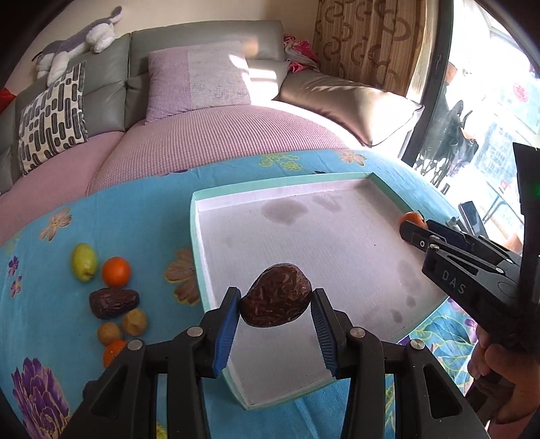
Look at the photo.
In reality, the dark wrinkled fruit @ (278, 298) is 42 millimeters wide.
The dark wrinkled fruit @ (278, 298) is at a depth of 110 millimeters.
